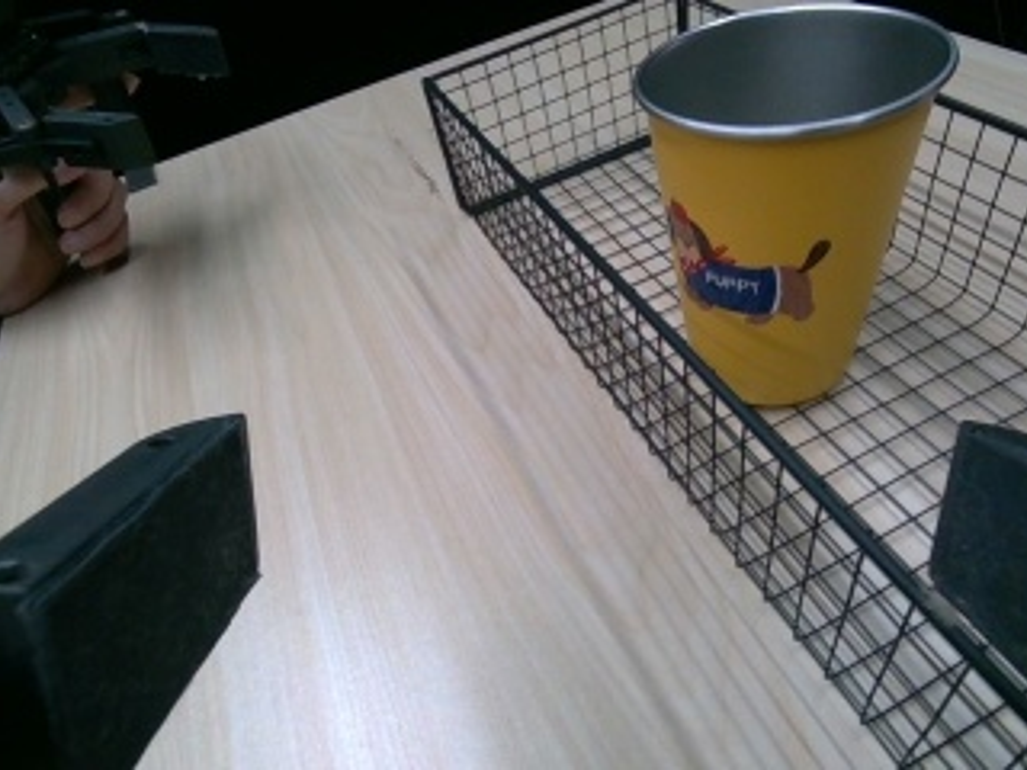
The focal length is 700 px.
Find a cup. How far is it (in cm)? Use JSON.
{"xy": [787, 194], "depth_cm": 18.2}
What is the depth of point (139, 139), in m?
0.307
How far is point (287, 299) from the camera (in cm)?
36.8
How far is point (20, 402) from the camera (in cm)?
34.9
